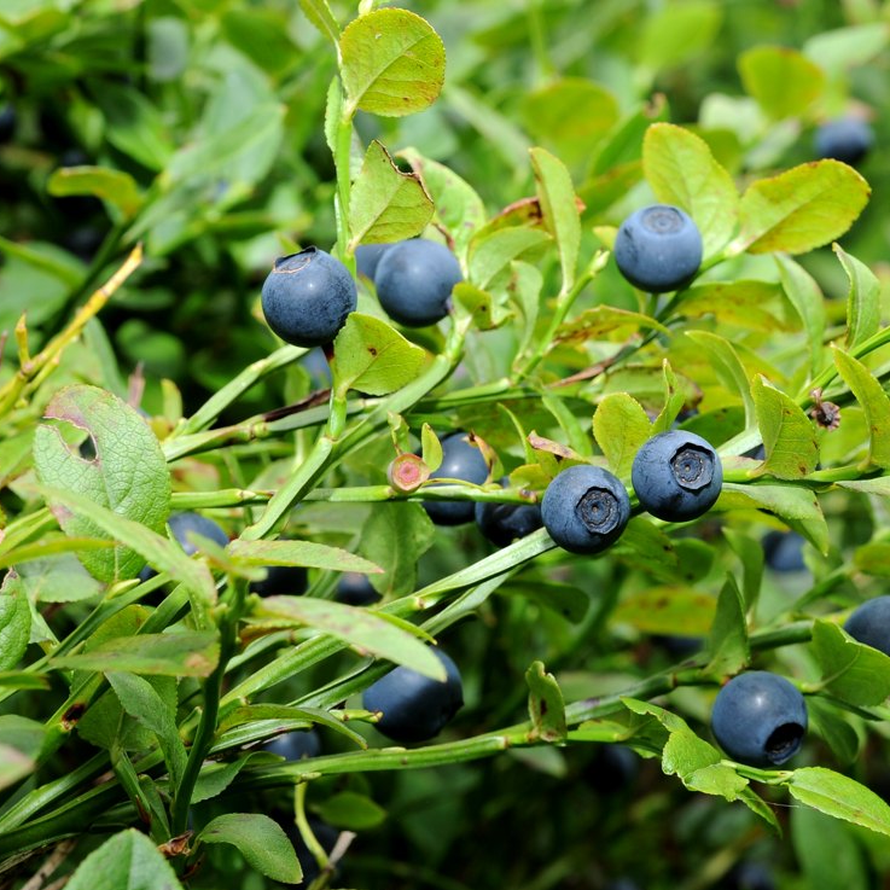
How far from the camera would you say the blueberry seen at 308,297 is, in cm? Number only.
16.9
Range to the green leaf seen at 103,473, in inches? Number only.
6.4
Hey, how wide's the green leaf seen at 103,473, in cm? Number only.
1.0
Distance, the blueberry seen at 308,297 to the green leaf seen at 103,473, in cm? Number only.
2.2
